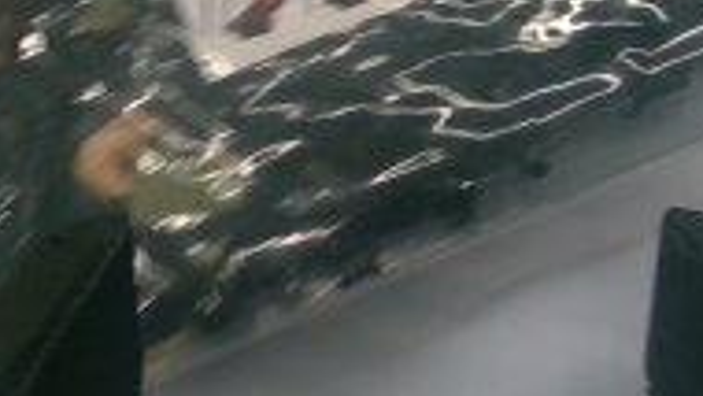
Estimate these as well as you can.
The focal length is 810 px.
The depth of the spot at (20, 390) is six centimetres.
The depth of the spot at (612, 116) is twelve centimetres.
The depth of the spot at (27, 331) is seven centimetres.
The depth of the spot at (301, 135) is eleven centimetres.
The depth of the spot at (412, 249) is twelve centimetres.
